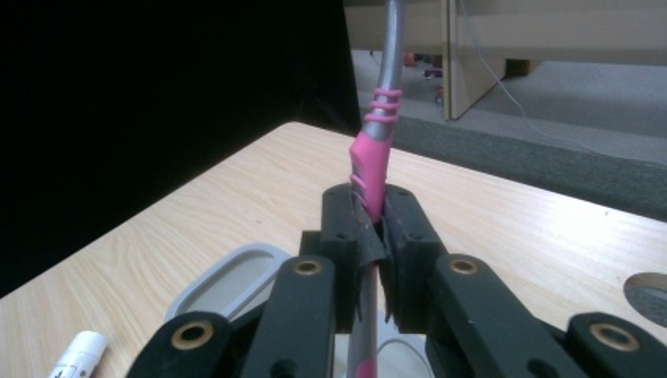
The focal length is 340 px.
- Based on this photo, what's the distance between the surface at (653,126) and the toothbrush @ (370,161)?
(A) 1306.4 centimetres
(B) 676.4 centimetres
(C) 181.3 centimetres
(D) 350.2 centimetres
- C
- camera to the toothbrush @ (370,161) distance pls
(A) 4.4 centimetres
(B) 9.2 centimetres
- B
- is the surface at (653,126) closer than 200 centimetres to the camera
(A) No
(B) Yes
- B
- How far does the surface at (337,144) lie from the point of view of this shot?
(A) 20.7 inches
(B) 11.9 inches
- A
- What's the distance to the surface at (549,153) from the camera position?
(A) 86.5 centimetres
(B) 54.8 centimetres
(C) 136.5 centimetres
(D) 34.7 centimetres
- C
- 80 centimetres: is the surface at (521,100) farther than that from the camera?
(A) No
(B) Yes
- B
